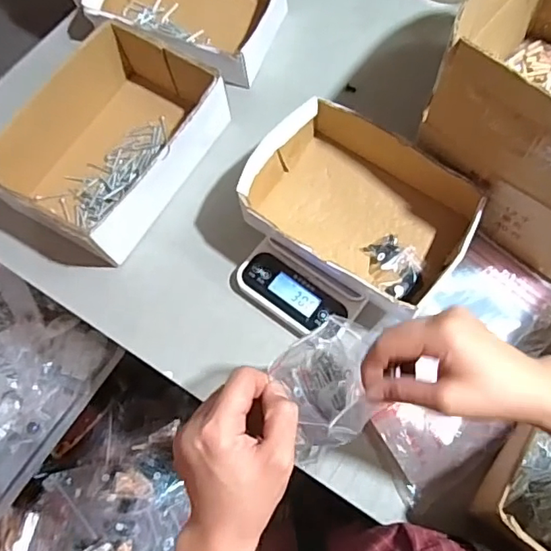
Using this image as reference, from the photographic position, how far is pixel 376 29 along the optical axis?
0.766 m

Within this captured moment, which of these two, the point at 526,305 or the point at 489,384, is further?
the point at 526,305

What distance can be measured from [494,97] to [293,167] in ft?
0.852

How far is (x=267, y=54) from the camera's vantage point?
76.4cm

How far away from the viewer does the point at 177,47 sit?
2.211ft

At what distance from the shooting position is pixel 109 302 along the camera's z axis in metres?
0.669

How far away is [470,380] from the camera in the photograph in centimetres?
34.3

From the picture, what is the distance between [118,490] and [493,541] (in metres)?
0.525

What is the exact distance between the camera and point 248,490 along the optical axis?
349 mm

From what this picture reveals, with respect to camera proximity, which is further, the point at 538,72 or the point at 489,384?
the point at 538,72

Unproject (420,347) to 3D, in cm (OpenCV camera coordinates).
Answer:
(10.4, 5.1, 35.7)

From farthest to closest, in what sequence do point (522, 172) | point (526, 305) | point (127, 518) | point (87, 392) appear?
point (87, 392)
point (127, 518)
point (526, 305)
point (522, 172)

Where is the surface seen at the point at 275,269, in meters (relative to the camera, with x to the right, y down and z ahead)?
(0.006, -0.006, 0.633)

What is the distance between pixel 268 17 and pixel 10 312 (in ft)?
2.097

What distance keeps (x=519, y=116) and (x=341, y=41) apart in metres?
0.375

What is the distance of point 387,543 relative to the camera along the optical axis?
49.4 cm

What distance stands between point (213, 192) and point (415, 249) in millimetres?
269

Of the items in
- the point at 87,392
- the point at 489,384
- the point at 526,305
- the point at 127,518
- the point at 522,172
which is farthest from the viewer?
the point at 87,392

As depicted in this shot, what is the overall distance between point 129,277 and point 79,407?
30.9cm

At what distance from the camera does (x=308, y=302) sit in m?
0.621

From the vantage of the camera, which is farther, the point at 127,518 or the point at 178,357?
the point at 127,518

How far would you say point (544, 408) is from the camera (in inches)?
13.53

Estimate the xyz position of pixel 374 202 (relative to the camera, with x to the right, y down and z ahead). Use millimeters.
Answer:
(127, -89, 637)
